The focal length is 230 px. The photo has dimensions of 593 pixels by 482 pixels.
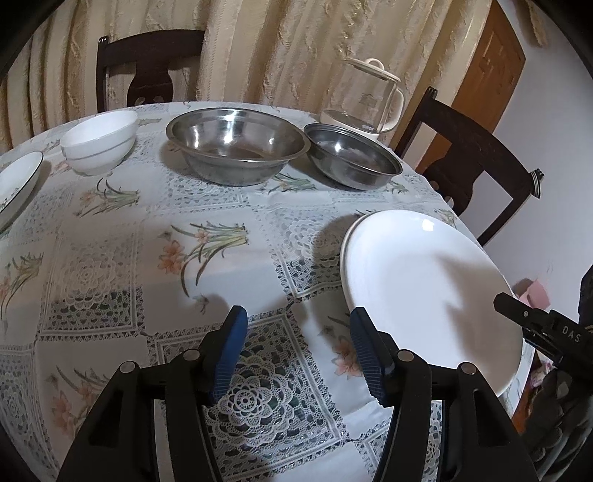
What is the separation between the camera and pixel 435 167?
523 millimetres

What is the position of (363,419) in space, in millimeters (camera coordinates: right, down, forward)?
(43, 110, 115)

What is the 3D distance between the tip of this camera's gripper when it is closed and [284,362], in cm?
3.6

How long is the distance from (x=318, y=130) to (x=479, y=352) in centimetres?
34.4

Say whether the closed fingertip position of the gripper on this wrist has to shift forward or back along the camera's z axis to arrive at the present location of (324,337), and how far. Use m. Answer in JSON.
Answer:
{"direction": "forward", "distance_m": 0.020}

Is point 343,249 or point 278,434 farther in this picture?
point 343,249

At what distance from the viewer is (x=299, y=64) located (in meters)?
0.612

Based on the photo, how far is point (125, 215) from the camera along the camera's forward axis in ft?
0.541

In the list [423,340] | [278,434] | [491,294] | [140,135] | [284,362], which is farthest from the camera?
[140,135]

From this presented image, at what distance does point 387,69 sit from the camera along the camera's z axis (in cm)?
63.7

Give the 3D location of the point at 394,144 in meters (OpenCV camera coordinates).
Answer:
(0.470, -0.513, 0.942)

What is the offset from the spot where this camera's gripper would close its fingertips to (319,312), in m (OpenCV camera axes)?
(0.017, 0.010, 0.031)

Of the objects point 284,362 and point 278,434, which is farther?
point 284,362

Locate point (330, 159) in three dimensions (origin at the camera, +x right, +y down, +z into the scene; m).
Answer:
(0.038, -0.105, 0.246)

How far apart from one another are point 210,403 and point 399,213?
227 mm

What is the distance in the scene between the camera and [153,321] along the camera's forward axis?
0.122m

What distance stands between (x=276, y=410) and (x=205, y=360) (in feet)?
0.226

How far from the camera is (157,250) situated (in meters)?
0.155

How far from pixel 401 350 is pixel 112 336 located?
0.162 m

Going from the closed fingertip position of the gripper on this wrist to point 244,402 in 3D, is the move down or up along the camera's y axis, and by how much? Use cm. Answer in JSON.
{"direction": "down", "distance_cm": 5.3}

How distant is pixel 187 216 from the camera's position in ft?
0.611

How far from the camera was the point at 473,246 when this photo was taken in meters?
0.213

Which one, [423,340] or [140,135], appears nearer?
[423,340]

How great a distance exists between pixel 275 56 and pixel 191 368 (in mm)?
768

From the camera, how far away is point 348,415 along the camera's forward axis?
116mm

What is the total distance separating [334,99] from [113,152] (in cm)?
50.7

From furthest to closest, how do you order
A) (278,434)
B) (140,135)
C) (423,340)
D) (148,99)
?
1. (148,99)
2. (140,135)
3. (423,340)
4. (278,434)
